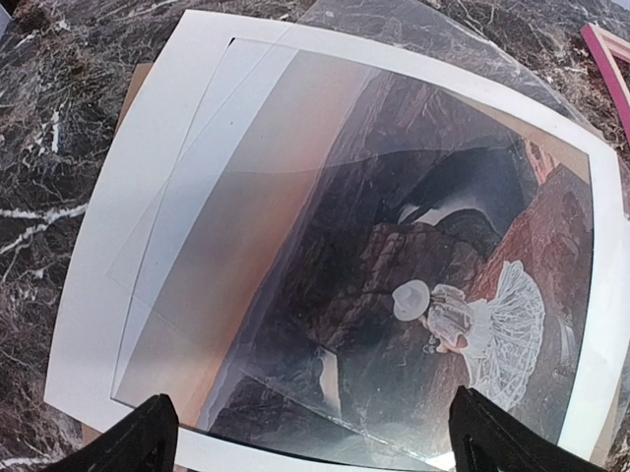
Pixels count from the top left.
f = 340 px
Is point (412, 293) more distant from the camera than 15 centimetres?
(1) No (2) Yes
(2)
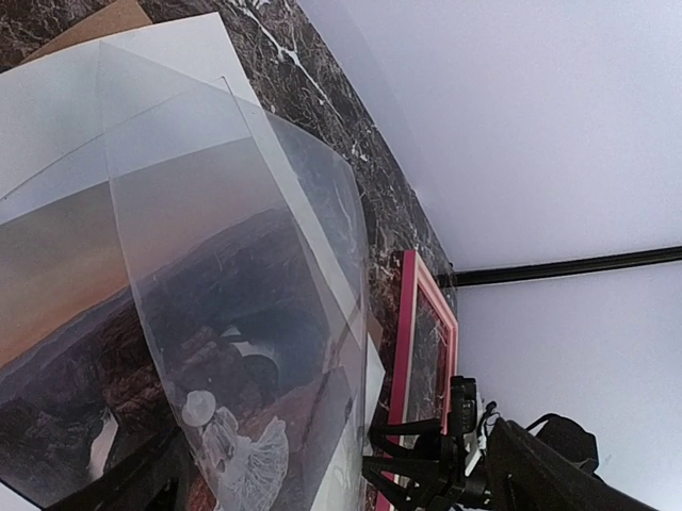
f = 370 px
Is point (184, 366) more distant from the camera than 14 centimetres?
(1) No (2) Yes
(2)
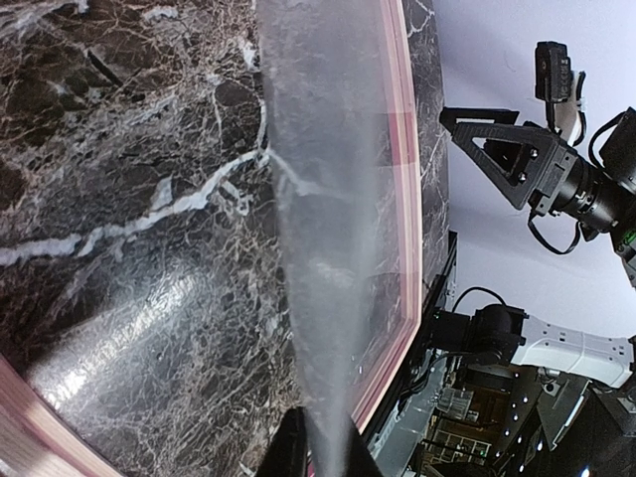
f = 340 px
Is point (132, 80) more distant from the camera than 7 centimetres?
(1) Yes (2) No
(1)
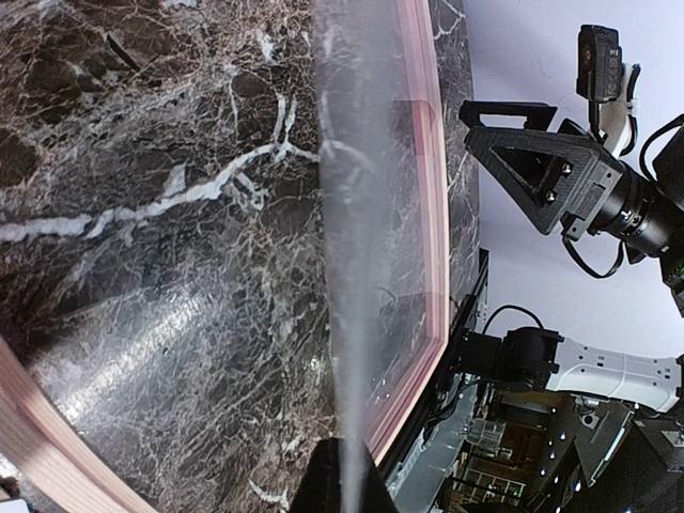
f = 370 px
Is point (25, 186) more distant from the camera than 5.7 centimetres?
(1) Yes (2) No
(1)
